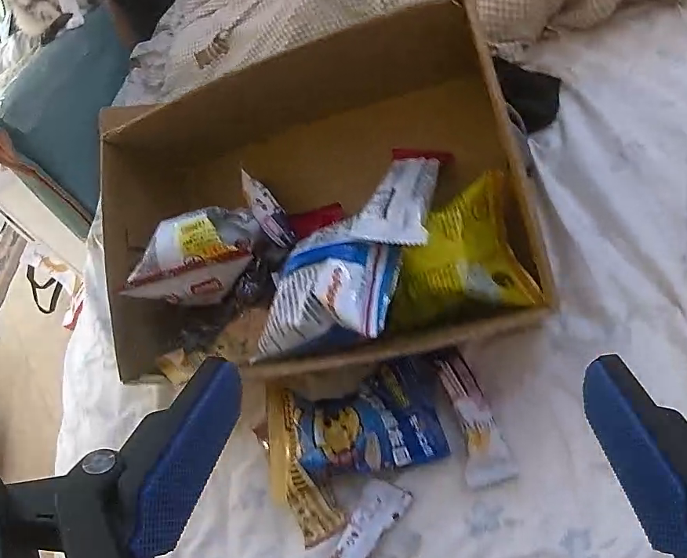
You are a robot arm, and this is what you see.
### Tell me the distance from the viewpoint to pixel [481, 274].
0.265 meters from the camera.

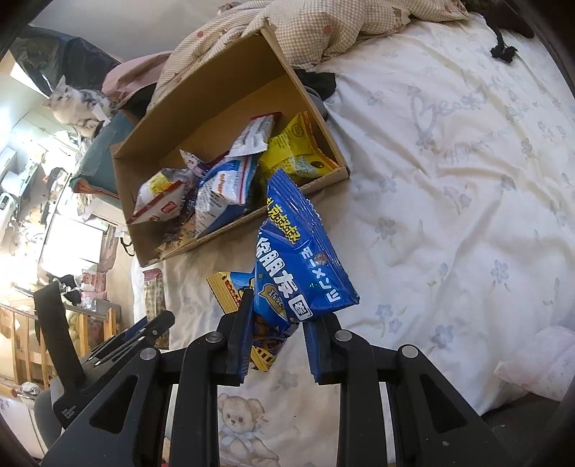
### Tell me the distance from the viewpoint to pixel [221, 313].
0.263 meters from the camera.

